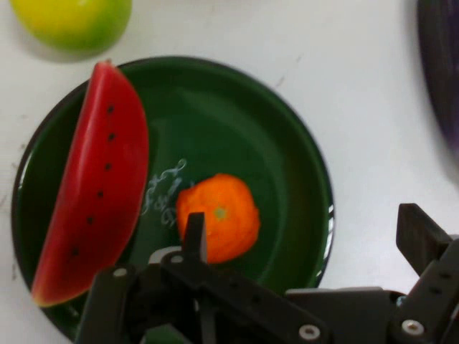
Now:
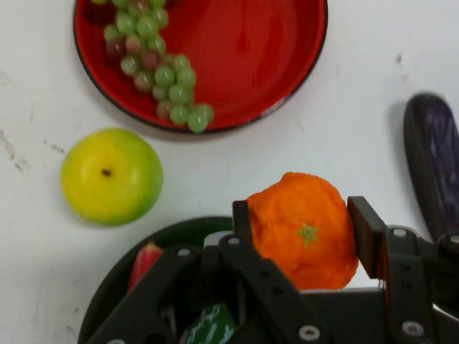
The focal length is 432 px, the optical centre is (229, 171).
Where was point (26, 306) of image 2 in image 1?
out of view
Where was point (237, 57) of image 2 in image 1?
out of view
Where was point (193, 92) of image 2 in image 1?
out of view
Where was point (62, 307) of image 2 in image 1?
[7, 139]
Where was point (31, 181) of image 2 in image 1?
out of view
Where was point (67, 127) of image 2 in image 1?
out of view
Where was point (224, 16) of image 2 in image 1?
out of view
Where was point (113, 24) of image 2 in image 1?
out of view
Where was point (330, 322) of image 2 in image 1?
on the gripper
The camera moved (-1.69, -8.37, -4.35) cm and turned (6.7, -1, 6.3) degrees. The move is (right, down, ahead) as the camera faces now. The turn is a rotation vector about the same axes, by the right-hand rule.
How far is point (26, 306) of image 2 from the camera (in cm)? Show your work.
In image 1: out of view, so can't triangulate
Depth by eye ≈ 37.1 cm
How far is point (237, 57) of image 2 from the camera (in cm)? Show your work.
In image 1: out of view, so can't triangulate
Depth by eye ≈ 42.6 cm
